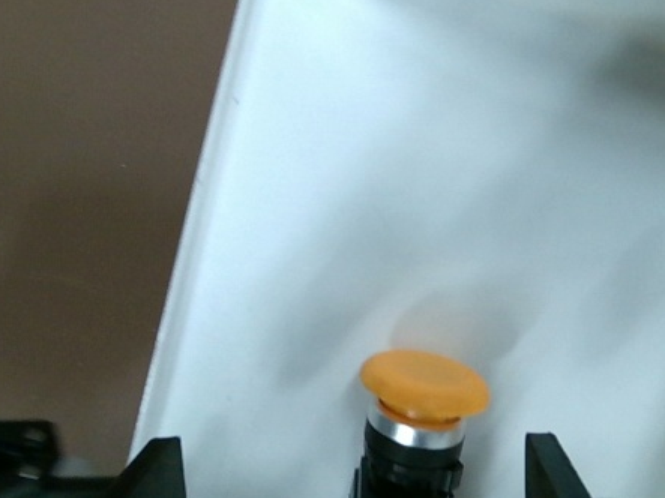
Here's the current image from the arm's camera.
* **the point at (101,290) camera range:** 419 mm
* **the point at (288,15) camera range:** 175 mm
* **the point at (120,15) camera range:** 387 mm
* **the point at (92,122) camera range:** 399 mm
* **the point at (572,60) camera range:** 172 mm
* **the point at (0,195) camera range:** 412 mm
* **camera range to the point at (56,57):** 393 mm
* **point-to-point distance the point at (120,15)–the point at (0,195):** 146 mm
